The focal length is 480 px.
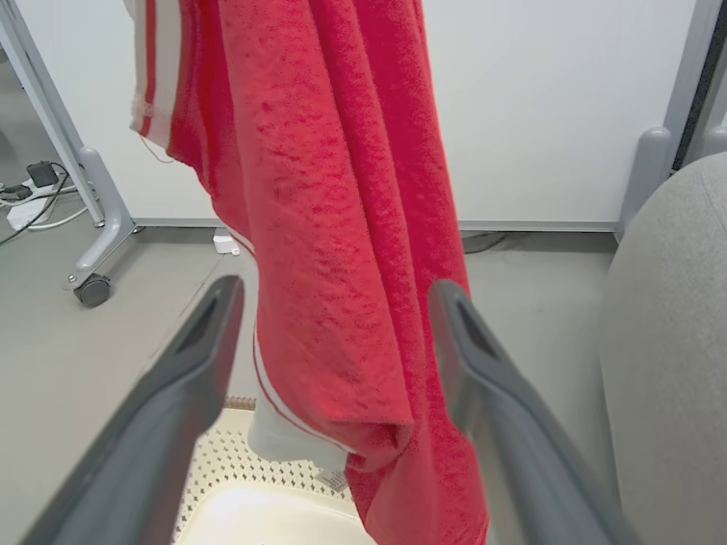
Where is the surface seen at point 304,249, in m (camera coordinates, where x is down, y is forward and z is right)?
(-0.007, 0.141, -0.018)

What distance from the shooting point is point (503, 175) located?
752mm

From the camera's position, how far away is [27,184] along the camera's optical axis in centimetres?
127.2

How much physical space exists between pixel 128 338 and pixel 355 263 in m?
0.779

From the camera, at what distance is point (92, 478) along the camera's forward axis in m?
0.060

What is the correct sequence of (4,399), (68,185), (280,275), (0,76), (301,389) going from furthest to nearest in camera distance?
(0,76) > (68,185) > (4,399) > (301,389) > (280,275)

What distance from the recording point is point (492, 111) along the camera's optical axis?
27.06 inches

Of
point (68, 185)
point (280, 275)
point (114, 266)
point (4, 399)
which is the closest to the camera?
point (280, 275)

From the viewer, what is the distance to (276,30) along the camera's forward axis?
0.399ft

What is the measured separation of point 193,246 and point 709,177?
885 millimetres

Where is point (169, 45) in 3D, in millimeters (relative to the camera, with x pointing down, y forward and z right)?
(-72, 144, -61)

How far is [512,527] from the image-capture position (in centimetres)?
6.6

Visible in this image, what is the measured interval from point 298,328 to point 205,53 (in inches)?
3.69

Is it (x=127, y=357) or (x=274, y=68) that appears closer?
(x=274, y=68)

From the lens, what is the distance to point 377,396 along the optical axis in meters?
0.164

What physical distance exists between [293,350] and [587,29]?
2.065 ft

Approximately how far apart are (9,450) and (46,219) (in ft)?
2.308

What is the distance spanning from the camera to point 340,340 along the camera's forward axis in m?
0.153

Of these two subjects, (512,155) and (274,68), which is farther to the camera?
(512,155)

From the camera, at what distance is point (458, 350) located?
3.41 inches

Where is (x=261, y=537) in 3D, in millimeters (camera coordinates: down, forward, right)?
(299, 522, -115)

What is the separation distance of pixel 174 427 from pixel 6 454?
79.2 centimetres

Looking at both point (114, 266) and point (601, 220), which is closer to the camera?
point (601, 220)
